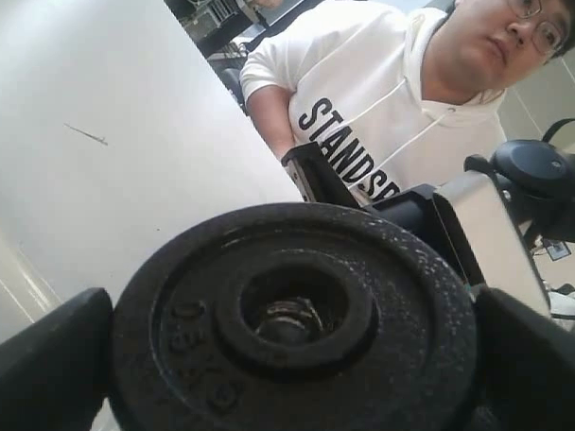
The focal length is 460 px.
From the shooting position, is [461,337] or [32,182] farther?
[32,182]

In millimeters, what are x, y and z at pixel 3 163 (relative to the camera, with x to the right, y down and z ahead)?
(-160, -29, 263)

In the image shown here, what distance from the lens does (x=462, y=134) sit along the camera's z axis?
0.757m

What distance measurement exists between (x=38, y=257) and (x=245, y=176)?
0.289 meters

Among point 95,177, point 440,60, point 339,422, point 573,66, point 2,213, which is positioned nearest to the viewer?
point 339,422

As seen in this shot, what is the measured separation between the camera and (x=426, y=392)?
0.090m

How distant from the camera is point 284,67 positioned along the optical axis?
89.4cm

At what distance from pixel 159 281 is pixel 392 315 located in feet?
0.179

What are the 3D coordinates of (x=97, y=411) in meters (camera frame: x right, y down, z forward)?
(-0.044, 0.045, 0.110)

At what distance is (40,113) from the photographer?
306 millimetres

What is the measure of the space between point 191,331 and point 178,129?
0.373 m

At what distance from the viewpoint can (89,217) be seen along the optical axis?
0.964ft

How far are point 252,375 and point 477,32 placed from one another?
67.1cm

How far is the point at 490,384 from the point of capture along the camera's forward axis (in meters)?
0.110

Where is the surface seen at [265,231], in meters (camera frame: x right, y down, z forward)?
(-0.006, 0.004, 0.131)

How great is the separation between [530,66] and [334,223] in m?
0.636

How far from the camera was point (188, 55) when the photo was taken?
0.573m

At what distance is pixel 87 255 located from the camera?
27.8cm

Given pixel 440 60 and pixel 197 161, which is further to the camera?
pixel 440 60

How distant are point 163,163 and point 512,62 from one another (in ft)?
1.668

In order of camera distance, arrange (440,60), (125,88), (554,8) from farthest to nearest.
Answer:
1. (440,60)
2. (554,8)
3. (125,88)

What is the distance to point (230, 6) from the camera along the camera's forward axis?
2430 millimetres

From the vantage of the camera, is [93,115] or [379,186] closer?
[93,115]
